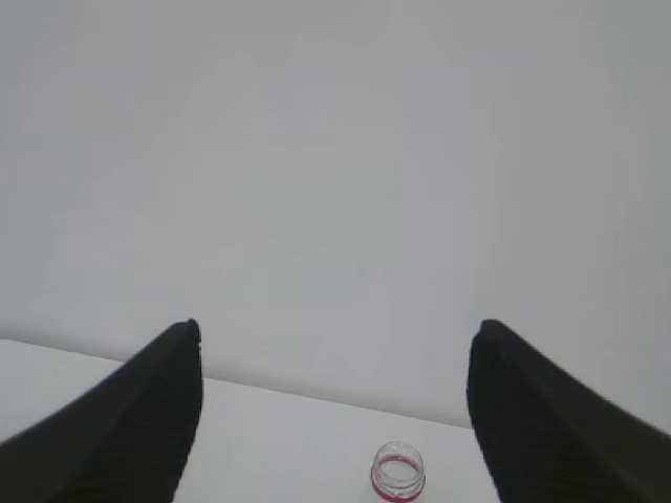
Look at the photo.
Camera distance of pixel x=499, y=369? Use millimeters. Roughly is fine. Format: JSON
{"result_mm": 100}
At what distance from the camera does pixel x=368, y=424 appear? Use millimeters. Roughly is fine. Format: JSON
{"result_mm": 604}
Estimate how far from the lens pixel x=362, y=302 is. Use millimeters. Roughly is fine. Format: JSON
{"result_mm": 581}
